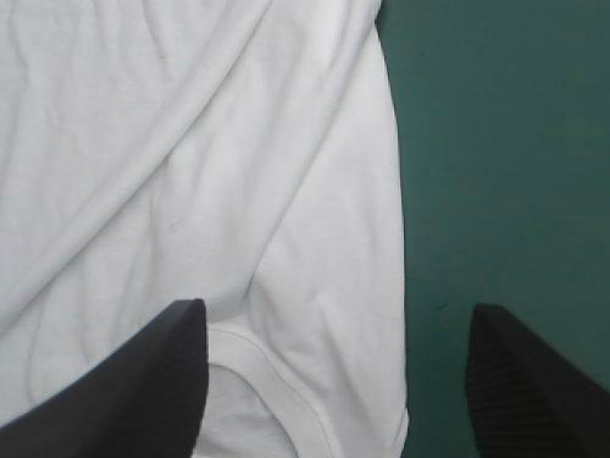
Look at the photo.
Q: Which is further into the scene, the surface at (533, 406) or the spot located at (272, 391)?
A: the spot located at (272, 391)
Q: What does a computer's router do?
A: Directs traffic between networks
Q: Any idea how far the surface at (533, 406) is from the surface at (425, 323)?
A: 26 cm
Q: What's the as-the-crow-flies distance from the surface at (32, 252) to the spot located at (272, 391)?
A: 18 cm
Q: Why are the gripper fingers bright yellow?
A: The gripper fingers aren't yellow; they are black.
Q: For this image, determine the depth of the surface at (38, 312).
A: 39 cm
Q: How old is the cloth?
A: The photo doesn't show how old the cloth is.
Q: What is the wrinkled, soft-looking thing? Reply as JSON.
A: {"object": "fabric"}
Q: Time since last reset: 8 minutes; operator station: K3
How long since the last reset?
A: It has been 8 minutes since the last reset.
